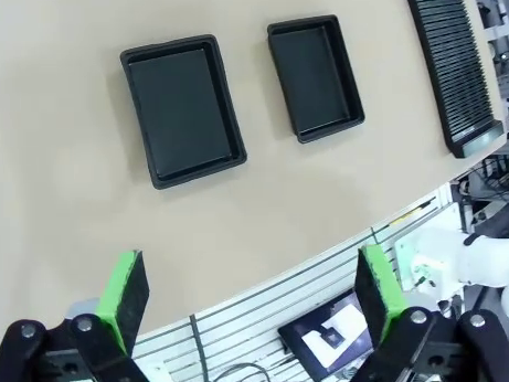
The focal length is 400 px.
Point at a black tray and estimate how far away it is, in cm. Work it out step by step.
Position in the image: (178, 84)
Endpoints: (167, 43), (201, 176)
Size in pixels = sqrt((201 - 167)^2 + (176 - 43)^2) = 137 px
Actual size ≈ 18.8 cm
Depth = focal length * actual size / size in pixels = 400 * 18.8 / 137 = 54.9 cm
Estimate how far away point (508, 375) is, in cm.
7.4
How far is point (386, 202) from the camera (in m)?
0.706
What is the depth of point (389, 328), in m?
0.106
